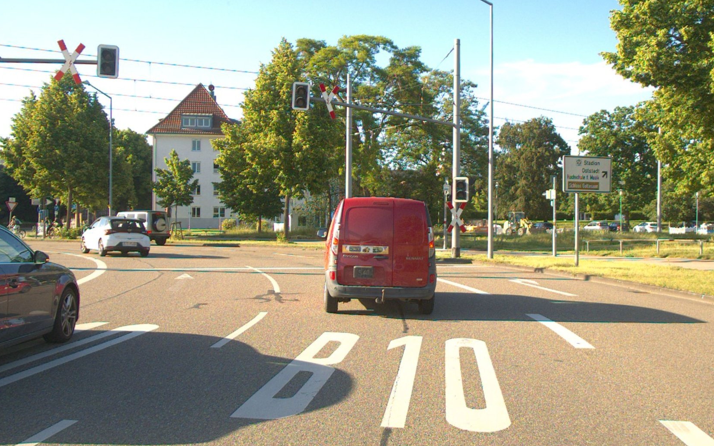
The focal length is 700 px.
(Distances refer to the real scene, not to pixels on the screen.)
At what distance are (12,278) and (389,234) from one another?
520 cm

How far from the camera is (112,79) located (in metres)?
22.5

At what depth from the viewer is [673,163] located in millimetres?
29574

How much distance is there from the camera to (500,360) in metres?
7.44

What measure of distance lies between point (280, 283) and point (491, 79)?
14793mm

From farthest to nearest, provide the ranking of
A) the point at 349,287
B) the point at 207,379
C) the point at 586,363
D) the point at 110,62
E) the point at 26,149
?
the point at 26,149
the point at 110,62
the point at 349,287
the point at 586,363
the point at 207,379

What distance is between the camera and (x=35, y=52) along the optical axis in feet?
72.2

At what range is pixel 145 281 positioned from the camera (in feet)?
51.4

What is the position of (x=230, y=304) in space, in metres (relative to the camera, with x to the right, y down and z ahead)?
(-2.12, 1.30, 11.82)

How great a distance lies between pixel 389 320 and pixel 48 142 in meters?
44.2

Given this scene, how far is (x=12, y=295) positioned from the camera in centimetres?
677

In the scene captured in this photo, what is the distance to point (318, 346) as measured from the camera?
320 inches

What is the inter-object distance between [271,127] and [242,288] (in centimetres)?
2704

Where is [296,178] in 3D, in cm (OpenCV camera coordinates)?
(-345, -246, 4035)

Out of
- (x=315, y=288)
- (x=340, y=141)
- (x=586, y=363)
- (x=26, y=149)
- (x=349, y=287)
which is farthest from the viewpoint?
(x=26, y=149)

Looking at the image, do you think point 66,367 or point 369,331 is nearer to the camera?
point 66,367

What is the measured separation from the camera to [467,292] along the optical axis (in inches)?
569

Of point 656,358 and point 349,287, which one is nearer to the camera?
point 656,358

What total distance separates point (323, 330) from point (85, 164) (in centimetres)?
4378

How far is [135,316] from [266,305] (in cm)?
225

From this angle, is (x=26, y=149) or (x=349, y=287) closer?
(x=349, y=287)

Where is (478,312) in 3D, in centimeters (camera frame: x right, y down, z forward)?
(197, 139, 1129)

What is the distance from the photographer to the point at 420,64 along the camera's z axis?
4747 cm
